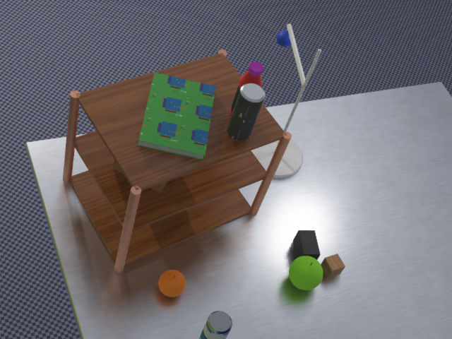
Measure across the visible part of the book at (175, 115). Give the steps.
Actual size ≈ 13.8 cm
Edges: (146, 109), (209, 122)
Size in the image = sqrt((209 - 146)^2 + (122 - 109)^2) = 64 px
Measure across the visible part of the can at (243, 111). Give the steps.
Actual size ≈ 5.2 cm
Edges: (233, 108), (257, 116)
Size in the image = sqrt((257 - 233)^2 + (116 - 108)^2) = 25 px
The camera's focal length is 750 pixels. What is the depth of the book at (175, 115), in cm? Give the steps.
Distance from the camera = focal length * actual size / size in the image = 750 * 13.8 / 64 = 161.7 cm
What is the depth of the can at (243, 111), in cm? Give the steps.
Distance from the camera = focal length * actual size / size in the image = 750 * 5.2 / 25 = 156.0 cm
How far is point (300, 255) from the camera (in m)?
1.83
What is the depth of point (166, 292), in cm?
168.3
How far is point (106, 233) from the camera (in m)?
1.77
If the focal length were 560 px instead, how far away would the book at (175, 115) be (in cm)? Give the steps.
Distance from the camera = focal length * actual size / size in the image = 560 * 13.8 / 64 = 120.8 cm
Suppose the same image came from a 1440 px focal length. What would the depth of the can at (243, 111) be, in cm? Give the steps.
Distance from the camera = focal length * actual size / size in the image = 1440 * 5.2 / 25 = 299.5 cm
